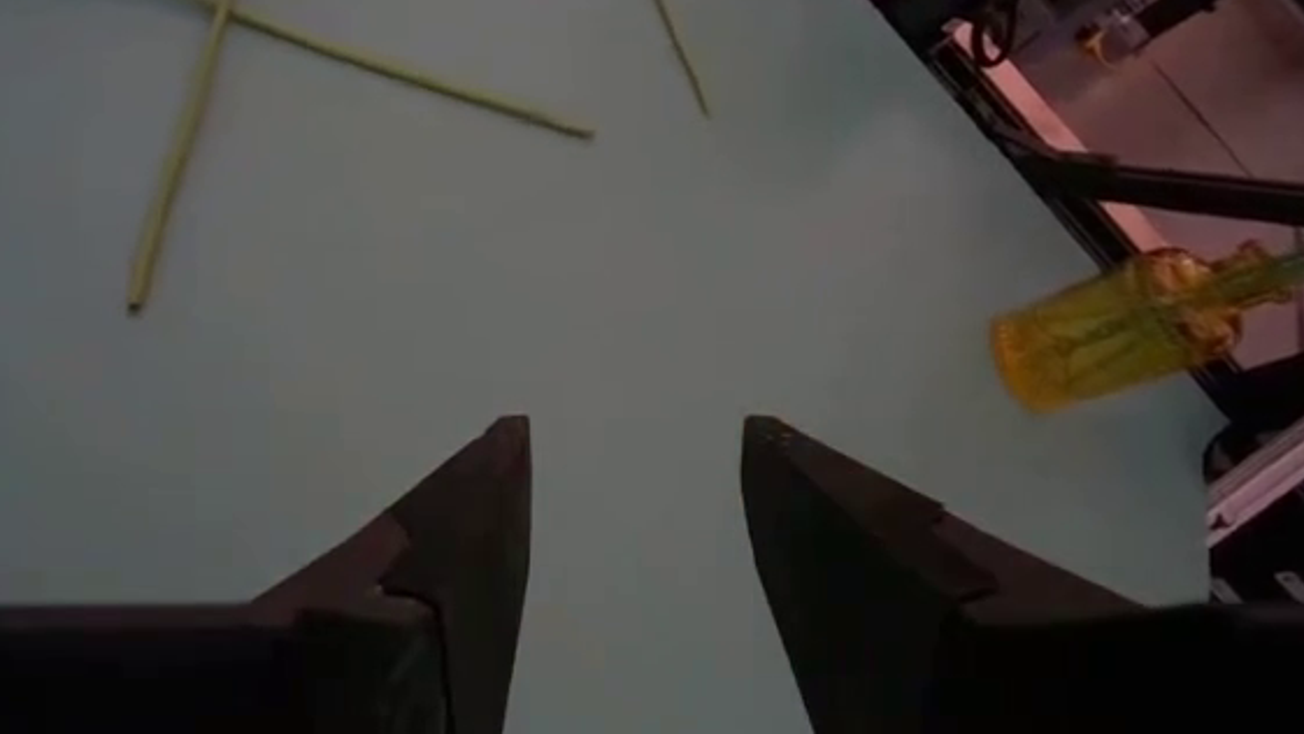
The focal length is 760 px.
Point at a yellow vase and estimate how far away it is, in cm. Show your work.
Pixel: (1114, 321)
Edges: (1136, 256), (1173, 373)
Size in the image = √((1173 - 1136)² + (373 - 256)²) = 123 px
Physical size ≈ 6.6 cm
Distance = focal length · physical size / size in the image = 760 · 6.6 / 123 = 40.8 cm
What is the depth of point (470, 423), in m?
0.270
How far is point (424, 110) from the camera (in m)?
0.316
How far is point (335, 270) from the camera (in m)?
0.269
